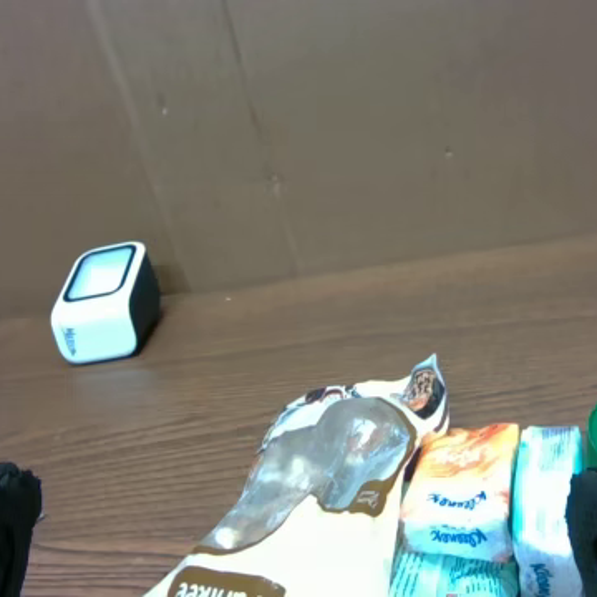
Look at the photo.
Pointing the fingers straight at the packet seen at (300, 544) calls for a shift of 0.6 centimetres left and 13.6 centimetres down.
The packet seen at (300, 544) has a depth from the camera of 24.7 centimetres.
